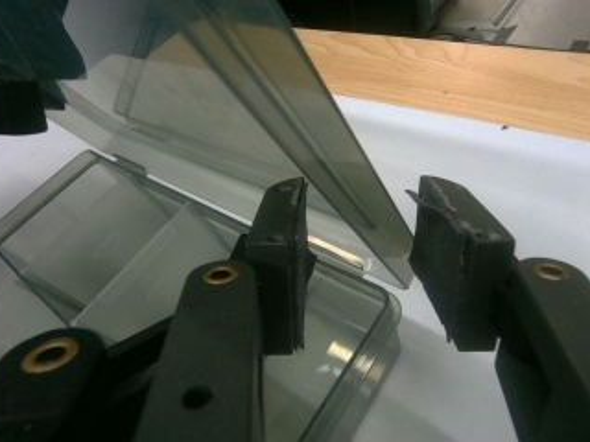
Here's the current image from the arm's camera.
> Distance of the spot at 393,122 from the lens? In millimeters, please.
224 millimeters
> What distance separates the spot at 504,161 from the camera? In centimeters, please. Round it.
18 centimeters
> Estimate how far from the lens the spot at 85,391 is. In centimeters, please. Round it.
6 centimeters
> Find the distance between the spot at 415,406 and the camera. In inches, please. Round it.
5 inches
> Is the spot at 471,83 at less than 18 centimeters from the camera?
No
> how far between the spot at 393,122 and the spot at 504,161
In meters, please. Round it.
0.07 meters
